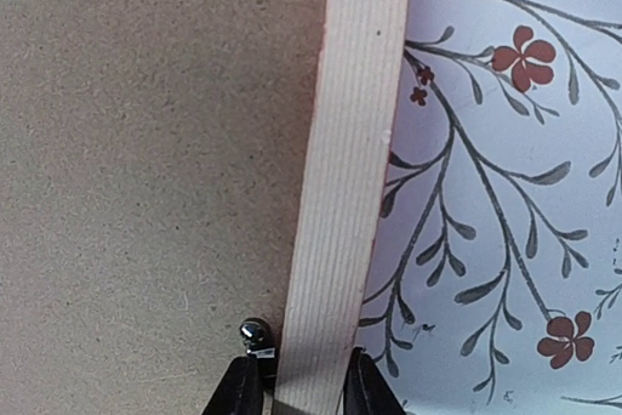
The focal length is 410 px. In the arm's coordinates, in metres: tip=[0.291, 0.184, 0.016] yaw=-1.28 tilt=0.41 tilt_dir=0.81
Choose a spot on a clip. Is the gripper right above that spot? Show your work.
Clip: pixel (256, 334)
Where the gripper would land: (307, 360)
Offset right in the picture ≈ -0.012 m
Offset up in the picture ≈ 0.008 m
Picture right, in the arm's axes = (cos(yaw), sin(yaw)) = (cos(-1.28), sin(-1.28)) = (0.287, -0.958)
Picture up, in the arm's axes = (-sin(yaw), cos(yaw)) = (0.958, 0.287)
Move = offset right · picture right + offset up · picture up = -0.012 · (0.287, -0.958) + 0.008 · (0.958, 0.287) = (0.004, 0.014) m
Target = tip + move = (0.291, 0.184) + (0.004, 0.014) = (0.295, 0.198) m
Length of the move = √(0.004² + 0.014²) = 0.015 m
Lined up (within 0.02 m)? 0.015 < 0.02, so yes
